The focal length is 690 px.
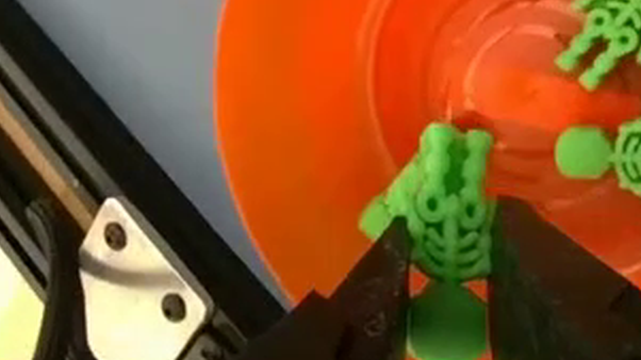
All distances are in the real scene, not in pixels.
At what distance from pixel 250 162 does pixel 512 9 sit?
68mm

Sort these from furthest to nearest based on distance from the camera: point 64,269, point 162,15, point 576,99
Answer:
point 64,269, point 162,15, point 576,99

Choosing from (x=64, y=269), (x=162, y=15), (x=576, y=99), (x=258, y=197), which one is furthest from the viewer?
(x=64, y=269)

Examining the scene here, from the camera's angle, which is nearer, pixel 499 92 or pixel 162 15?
pixel 499 92

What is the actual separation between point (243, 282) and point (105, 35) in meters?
0.099

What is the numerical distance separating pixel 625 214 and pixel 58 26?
0.676ft

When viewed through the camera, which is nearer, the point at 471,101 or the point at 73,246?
the point at 471,101

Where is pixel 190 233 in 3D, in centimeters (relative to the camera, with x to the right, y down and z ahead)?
(-4.2, 1.7, 23.2)

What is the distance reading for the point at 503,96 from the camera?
15.0 centimetres

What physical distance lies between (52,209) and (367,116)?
14.0 centimetres

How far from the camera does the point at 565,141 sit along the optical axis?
0.459 feet

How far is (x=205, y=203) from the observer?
0.237m

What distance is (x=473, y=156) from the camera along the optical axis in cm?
10.8

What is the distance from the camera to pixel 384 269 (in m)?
0.081

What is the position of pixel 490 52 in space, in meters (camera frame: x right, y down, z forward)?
(0.038, -0.028, 0.150)

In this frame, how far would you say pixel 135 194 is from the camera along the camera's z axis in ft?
0.760

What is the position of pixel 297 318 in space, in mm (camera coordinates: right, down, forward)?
(-2, 14, 70)

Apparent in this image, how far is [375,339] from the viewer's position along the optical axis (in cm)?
6.6

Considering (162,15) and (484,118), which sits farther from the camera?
(162,15)

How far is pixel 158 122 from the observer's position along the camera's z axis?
0.239 m

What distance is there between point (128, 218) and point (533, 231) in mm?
163

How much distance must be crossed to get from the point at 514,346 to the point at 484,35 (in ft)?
0.283

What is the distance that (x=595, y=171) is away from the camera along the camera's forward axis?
138 millimetres
